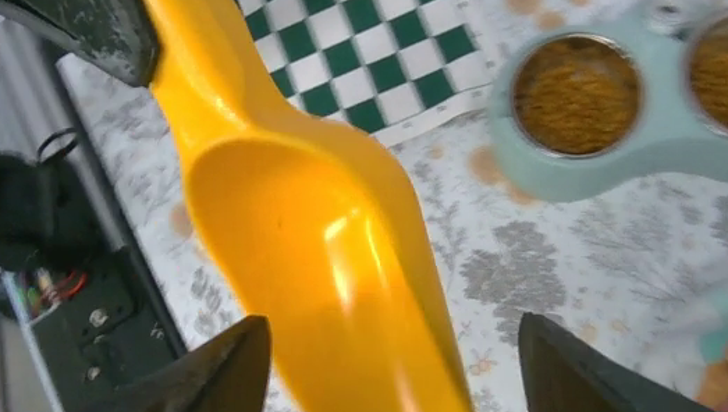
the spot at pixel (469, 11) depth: 62.3 cm
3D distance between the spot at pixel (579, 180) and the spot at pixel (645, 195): 7.0 cm
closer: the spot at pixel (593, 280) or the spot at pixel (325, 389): the spot at pixel (325, 389)
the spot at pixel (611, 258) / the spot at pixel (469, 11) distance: 28.6 cm
